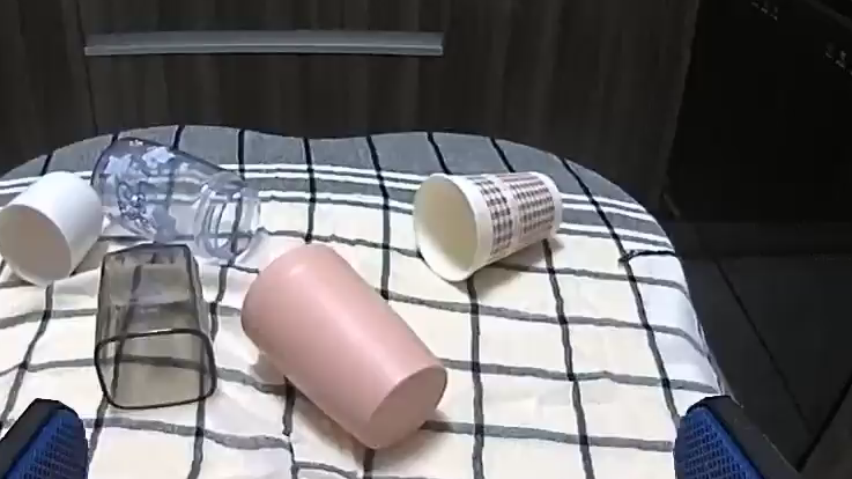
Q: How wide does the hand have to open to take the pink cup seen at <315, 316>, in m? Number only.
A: 0.065
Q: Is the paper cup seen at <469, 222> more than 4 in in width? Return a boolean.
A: false
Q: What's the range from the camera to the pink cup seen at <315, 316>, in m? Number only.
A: 0.373
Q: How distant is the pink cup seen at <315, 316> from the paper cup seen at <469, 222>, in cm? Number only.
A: 14.4
